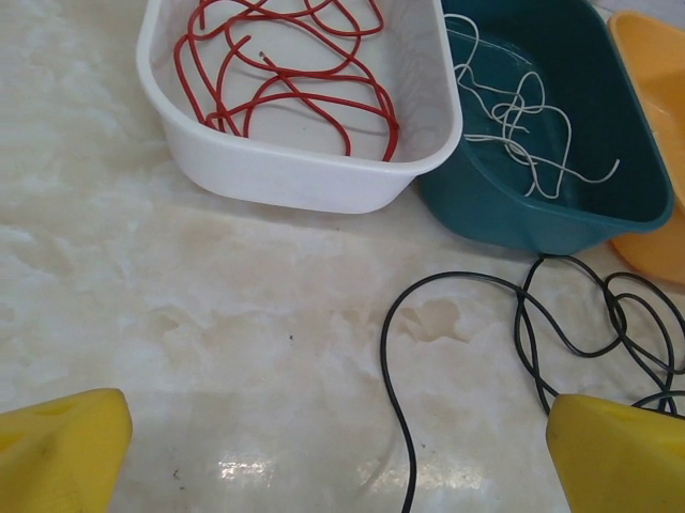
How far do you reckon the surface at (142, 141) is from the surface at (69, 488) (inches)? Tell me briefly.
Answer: Around 8.1 inches.
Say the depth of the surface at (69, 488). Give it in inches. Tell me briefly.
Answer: Estimated at 3.0 inches.
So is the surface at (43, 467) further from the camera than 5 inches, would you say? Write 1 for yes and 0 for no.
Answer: 0
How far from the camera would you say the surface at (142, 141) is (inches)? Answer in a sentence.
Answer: It's about 9.4 inches away.
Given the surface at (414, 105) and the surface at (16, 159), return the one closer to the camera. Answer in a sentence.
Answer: The surface at (16, 159) is the nearer one.
